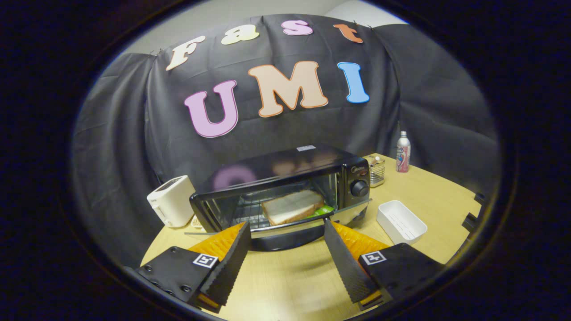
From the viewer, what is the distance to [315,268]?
0.692ft

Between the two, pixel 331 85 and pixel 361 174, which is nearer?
pixel 361 174

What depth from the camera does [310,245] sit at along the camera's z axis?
0.273m

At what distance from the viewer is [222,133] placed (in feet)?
2.057

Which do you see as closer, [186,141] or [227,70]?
[227,70]

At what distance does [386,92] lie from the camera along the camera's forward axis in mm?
665

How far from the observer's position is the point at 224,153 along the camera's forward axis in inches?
25.99

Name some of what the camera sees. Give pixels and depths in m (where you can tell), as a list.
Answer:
- toaster oven (285, 191)
- bottle (403, 151): 0.460 m

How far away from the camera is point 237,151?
0.668 metres

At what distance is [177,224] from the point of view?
1.179ft

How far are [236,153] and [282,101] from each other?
1.163 ft

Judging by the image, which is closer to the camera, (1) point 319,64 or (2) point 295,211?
(2) point 295,211

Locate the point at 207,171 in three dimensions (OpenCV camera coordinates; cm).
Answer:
(-42.4, 3.0, 67.7)

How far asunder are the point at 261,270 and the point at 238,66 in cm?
88.0

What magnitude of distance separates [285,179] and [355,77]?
82.4cm

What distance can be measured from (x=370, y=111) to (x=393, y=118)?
0.240 meters

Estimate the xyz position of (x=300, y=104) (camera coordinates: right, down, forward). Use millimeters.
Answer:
(55, -341, 638)

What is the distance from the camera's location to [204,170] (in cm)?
67.2
